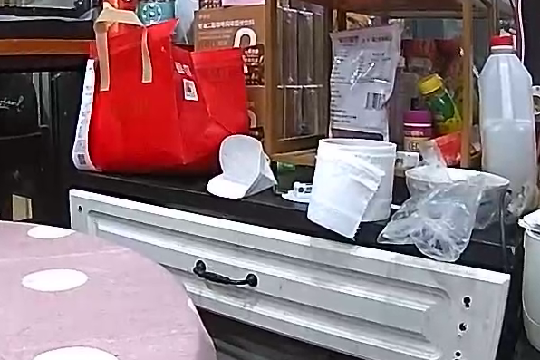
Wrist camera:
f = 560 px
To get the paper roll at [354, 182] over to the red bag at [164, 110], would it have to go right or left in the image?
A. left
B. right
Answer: A
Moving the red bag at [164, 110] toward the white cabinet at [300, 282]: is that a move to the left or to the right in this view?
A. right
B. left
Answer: A
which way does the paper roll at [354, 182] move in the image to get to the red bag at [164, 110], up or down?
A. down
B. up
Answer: B
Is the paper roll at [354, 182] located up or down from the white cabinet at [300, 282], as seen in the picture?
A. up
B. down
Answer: A
